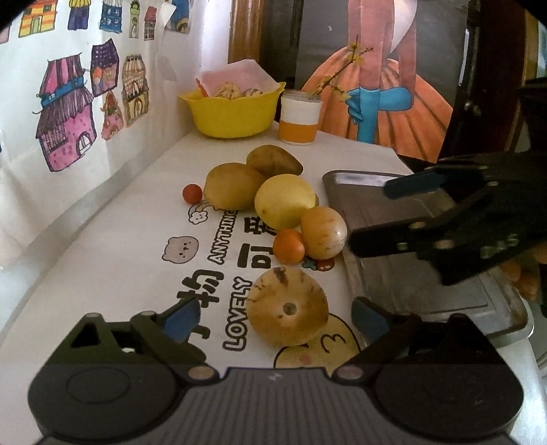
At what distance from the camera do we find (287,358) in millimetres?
151

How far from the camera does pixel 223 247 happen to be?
0.756 ft

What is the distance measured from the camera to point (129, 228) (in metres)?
0.239

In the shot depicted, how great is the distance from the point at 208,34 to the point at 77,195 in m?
0.520

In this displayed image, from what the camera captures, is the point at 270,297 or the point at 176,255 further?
the point at 176,255

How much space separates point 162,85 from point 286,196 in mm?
330

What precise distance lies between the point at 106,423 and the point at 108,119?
0.999 feet

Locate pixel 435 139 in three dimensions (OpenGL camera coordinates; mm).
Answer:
(612, 376, -772)

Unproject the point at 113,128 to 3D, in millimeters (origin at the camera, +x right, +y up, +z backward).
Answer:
(-195, 132, -240)

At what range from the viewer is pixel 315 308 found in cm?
14.3

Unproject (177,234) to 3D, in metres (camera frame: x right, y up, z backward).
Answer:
(-0.097, 0.003, -0.239)

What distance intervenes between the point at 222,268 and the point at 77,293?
133 millimetres

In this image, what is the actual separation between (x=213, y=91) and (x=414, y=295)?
439 mm

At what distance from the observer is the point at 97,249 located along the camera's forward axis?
20.8 cm

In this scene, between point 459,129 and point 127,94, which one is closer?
point 127,94

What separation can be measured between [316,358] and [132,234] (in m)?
0.209

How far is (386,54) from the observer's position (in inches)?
23.99

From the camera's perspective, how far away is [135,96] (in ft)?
0.899

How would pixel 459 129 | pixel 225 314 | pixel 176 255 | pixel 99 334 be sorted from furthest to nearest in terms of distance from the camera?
1. pixel 459 129
2. pixel 176 255
3. pixel 225 314
4. pixel 99 334

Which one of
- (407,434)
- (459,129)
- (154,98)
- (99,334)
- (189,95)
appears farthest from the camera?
(459,129)

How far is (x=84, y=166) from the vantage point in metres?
0.205

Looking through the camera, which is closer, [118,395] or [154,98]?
[118,395]

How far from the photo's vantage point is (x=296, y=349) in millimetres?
157
